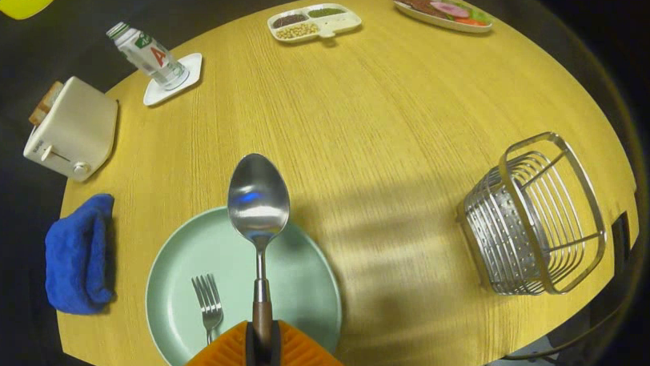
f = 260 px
Prompt: The spot at pixel (94,165) or the spot at pixel (391,236), farther from camera?
[A] the spot at pixel (94,165)
[B] the spot at pixel (391,236)
Response: A

Prompt: The spot at pixel (194,296) or the spot at pixel (387,55), farther from camera?
[A] the spot at pixel (387,55)
[B] the spot at pixel (194,296)
Response: A

Prompt: The spot at pixel (268,275) or the spot at pixel (194,86), farther from camera?
[A] the spot at pixel (268,275)
[B] the spot at pixel (194,86)
Response: B

Prompt: Would you say the spot at pixel (417,91) lies more than 40 cm from where the camera is?
[A] No
[B] Yes
Response: A

